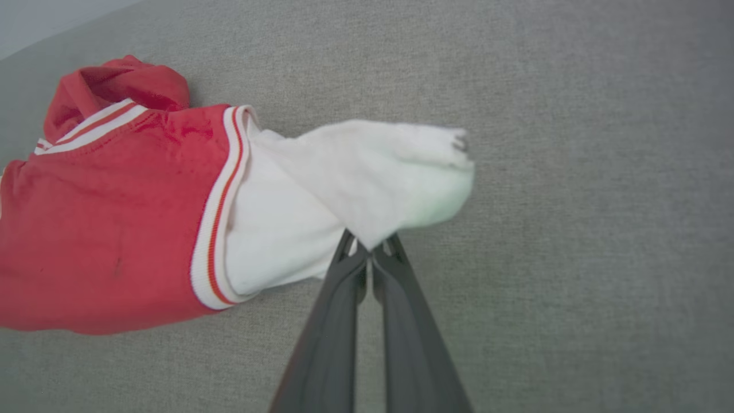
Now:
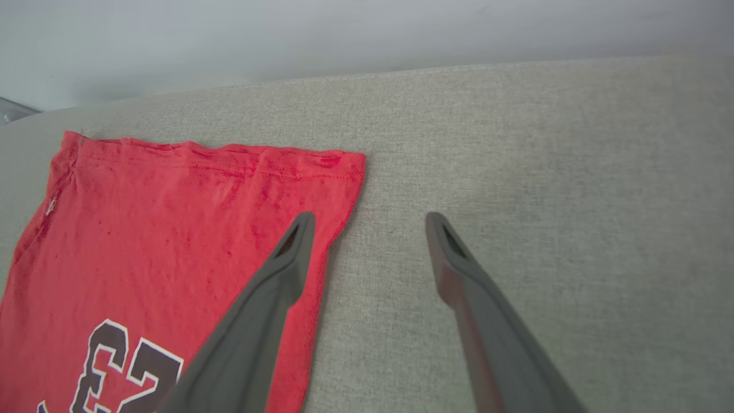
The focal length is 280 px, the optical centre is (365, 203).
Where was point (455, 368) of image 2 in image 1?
[402, 36]
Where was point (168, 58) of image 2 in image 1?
out of view
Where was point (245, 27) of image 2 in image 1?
out of view
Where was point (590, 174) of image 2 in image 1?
out of view
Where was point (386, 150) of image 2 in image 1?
out of view
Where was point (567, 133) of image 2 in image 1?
out of view
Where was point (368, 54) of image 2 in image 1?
out of view
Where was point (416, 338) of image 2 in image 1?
[374, 29]
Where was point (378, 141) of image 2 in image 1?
out of view
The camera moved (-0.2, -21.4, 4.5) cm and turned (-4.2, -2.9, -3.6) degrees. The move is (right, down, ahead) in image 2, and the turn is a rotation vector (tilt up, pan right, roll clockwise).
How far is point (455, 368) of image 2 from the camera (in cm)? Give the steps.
Same point in image 1: (402, 36)
Lens distortion: small
With the camera's turn undone = (402, 36) rotated by (4.2, 2.9, 3.6) degrees = (430, 8)
Parallax in y = 8 − 368 = -360 px
Pixels from centre = 8 − 203 = -195 px
Depth = (focal length × move down − pixels from centre × move ahead) / parallax = (280 × (-21.4) − (-195) × 4.5) / (-360) = (-5992 − (-877.5)) / (-360) = -5114.5 / (-360) = 14.2 cm
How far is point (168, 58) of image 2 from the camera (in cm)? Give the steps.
Same point in image 1: out of view, so can't triangulate
Depth by eye ≈ 40.9 cm
